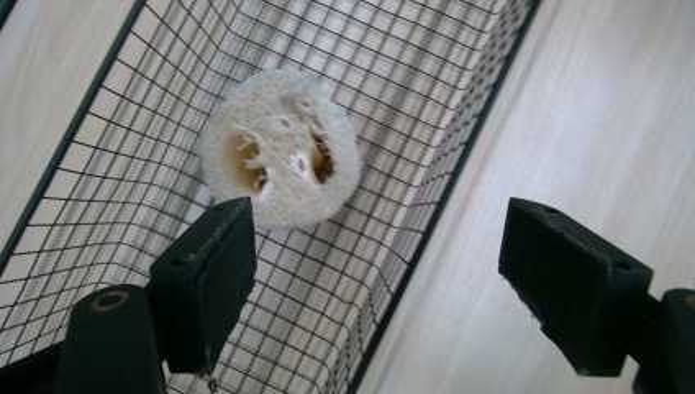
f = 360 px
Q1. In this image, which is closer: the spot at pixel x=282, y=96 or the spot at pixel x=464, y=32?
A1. spot at pixel x=282, y=96

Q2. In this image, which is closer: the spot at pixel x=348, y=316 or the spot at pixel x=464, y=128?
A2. spot at pixel x=464, y=128

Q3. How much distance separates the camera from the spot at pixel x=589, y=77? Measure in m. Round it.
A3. 0.22

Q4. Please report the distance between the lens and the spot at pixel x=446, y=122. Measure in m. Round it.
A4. 0.22

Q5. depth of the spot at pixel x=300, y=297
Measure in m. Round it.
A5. 0.21

